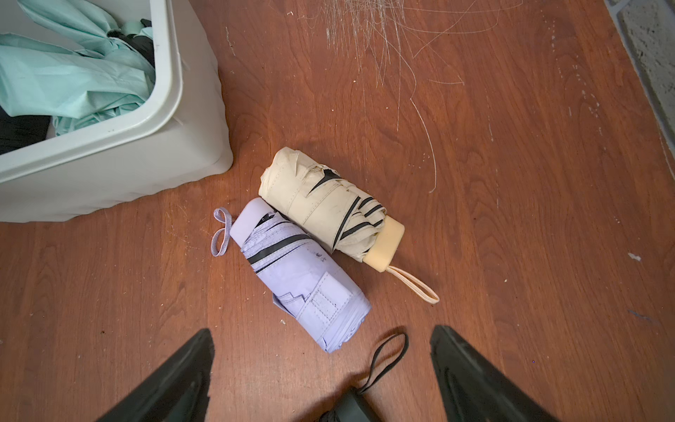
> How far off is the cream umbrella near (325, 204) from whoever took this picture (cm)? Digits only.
23.3
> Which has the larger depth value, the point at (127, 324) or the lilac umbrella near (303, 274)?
point at (127, 324)
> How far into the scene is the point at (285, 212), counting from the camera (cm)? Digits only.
25.3
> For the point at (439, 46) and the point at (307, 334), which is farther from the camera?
point at (439, 46)
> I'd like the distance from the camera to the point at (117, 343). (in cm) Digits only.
27.2
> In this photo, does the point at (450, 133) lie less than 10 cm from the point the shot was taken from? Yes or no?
no
